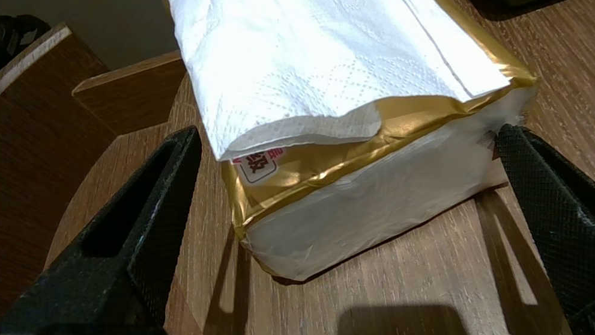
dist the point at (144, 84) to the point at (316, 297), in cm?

26.4 cm

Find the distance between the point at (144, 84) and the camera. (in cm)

33.8 cm

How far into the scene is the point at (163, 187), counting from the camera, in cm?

8.8 cm

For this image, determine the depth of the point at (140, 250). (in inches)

2.9 in

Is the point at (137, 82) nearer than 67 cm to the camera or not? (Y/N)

Y

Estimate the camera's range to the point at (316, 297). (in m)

0.151 m

